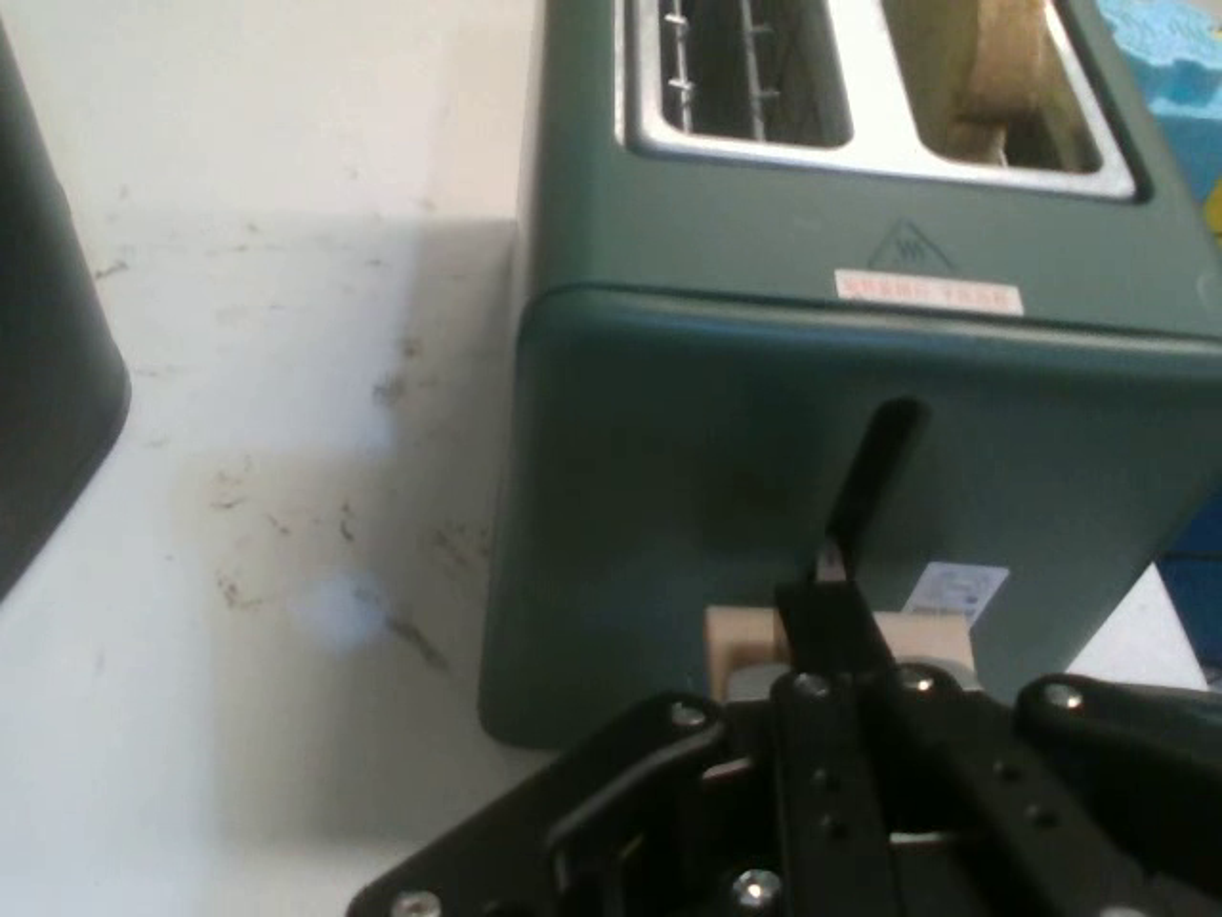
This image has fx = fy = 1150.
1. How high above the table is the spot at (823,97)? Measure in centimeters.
15.3 centimetres
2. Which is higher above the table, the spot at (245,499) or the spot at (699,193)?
The spot at (699,193)
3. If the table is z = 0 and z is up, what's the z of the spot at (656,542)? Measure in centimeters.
10.3 centimetres
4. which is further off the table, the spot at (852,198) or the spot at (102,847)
The spot at (852,198)
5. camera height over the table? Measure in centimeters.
27.6 centimetres
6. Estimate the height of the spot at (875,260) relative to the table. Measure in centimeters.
15.9 centimetres
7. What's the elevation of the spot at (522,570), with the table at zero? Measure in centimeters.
8.9 centimetres
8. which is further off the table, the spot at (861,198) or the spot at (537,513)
The spot at (861,198)
